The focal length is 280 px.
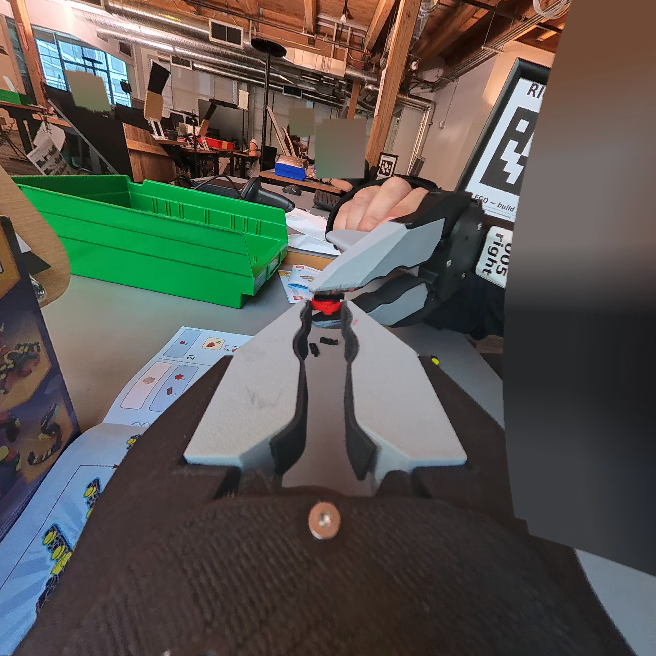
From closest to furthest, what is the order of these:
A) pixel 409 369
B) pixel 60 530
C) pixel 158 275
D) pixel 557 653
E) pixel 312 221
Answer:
pixel 557 653 < pixel 409 369 < pixel 60 530 < pixel 158 275 < pixel 312 221

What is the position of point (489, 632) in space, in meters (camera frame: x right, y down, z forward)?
(0.023, 0.042, 0.038)

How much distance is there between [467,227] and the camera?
0.629 feet

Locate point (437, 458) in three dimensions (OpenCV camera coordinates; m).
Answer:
(0.025, 0.030, 0.064)

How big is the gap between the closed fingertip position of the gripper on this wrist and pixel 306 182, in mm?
2739

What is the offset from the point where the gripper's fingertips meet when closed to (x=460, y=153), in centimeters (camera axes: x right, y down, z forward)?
(215.3, -282.9, 433.5)

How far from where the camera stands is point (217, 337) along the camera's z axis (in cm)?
30.1

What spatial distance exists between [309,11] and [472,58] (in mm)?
2844

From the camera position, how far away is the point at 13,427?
0.125 metres

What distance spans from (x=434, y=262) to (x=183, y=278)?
29.4 centimetres

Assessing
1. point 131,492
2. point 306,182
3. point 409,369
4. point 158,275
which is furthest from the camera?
point 306,182

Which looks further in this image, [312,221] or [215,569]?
[312,221]

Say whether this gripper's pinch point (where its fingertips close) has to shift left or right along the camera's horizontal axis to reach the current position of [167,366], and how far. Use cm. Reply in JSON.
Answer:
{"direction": "left", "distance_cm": 14.2}

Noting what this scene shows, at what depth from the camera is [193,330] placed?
0.302 meters

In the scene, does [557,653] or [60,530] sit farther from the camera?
[60,530]

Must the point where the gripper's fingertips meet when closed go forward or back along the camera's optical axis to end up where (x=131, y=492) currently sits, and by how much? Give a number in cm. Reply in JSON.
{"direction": "back", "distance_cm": 9.5}

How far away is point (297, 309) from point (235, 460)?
70 mm

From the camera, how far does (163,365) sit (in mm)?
244

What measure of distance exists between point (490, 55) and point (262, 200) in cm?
565.3

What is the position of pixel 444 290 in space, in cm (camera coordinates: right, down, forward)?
(9.0, -2.9, 21.3)

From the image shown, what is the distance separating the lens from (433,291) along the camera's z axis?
0.693 ft

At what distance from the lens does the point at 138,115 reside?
3.100 m

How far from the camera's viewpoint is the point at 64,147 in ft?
8.055

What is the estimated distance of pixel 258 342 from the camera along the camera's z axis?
0.330ft

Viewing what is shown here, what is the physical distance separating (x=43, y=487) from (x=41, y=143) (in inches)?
141.11

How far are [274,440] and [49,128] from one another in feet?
12.561

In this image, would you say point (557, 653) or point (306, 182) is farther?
point (306, 182)
